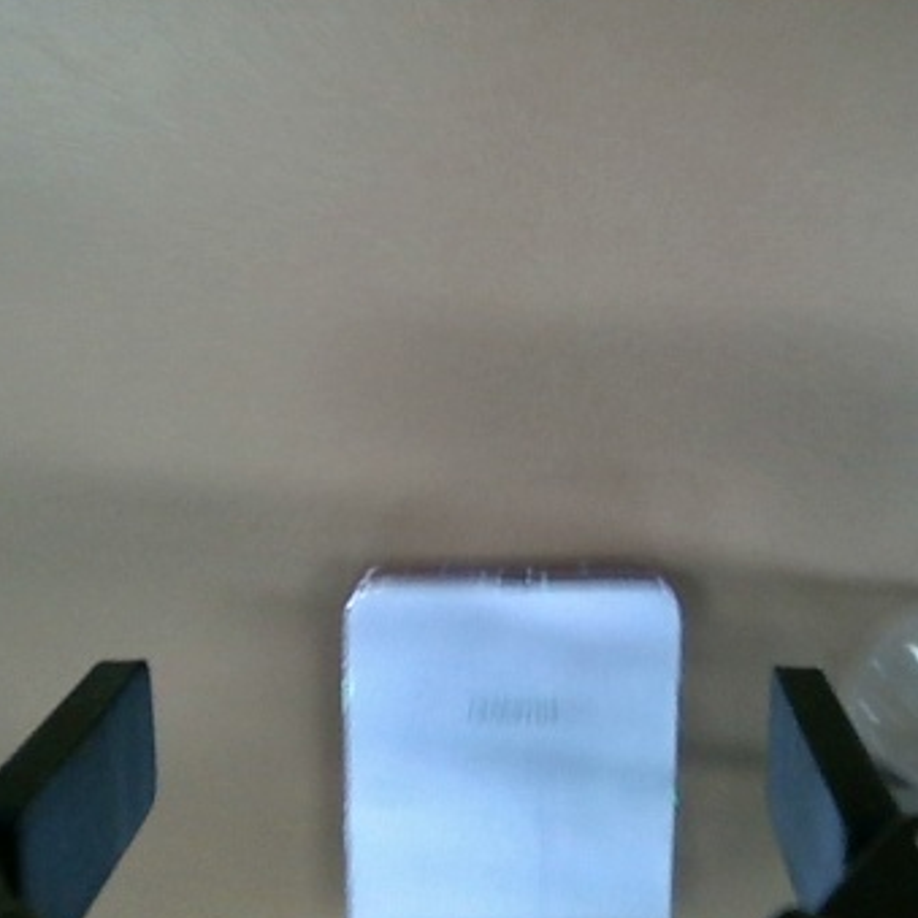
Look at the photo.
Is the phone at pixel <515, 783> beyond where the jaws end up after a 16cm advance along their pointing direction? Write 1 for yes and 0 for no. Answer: 0
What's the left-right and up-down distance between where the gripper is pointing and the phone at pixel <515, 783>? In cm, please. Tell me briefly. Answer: Move 0.6cm right and 5.6cm down to align with the phone at pixel <515, 783>.
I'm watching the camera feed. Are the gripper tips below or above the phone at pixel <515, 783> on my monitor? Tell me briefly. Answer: In the camera image, the gripper tips are above the phone at pixel <515, 783>.
